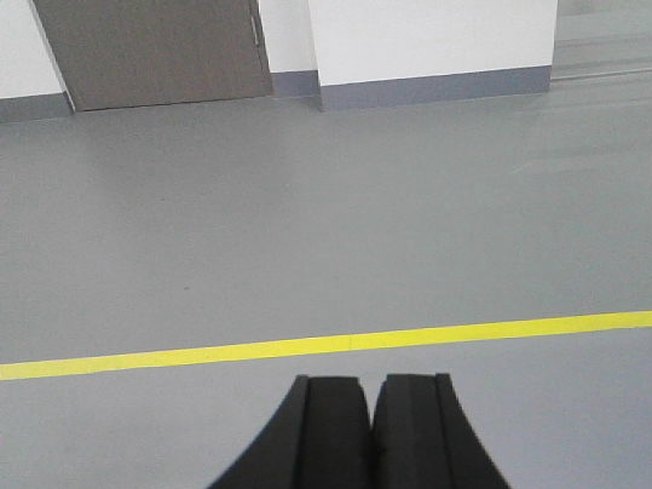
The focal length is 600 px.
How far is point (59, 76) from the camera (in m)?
2.875
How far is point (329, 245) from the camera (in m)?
1.814
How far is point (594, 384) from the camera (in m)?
1.260
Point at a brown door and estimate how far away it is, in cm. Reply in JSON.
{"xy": [159, 50], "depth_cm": 279.0}
